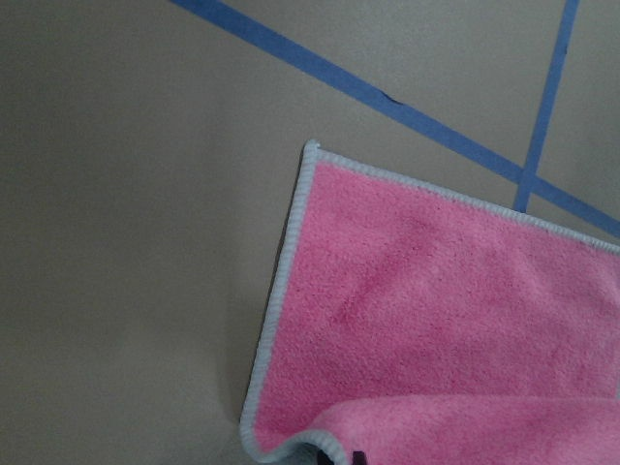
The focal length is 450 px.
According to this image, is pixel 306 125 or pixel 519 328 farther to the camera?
pixel 519 328

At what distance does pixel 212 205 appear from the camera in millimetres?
190

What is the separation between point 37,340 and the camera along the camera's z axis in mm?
168

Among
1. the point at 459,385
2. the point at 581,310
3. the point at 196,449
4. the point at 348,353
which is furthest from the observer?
the point at 581,310

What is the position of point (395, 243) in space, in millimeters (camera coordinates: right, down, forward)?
(42, 5, 223)

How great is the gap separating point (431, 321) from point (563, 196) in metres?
0.116

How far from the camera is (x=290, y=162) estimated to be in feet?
0.665

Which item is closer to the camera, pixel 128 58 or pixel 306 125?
pixel 128 58

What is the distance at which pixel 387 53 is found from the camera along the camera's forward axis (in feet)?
0.720

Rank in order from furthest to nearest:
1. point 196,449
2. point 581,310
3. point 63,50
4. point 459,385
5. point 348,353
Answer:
point 581,310
point 459,385
point 348,353
point 196,449
point 63,50

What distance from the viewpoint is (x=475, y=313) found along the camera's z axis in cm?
24.2

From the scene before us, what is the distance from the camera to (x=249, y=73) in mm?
195

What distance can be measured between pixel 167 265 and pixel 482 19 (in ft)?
0.677

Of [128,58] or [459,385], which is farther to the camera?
[459,385]

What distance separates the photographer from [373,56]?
8.53 inches

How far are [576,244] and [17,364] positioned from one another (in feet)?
0.956

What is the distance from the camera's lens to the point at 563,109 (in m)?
0.265

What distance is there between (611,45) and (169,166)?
0.918 feet

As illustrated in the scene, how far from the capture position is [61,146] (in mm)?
169

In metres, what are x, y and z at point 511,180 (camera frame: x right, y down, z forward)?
(0.112, -0.030, 0.251)

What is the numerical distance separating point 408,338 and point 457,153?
10.0 cm

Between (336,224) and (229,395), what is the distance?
9.0 centimetres

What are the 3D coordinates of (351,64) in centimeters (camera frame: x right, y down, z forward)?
(1.9, -8.0, 21.2)
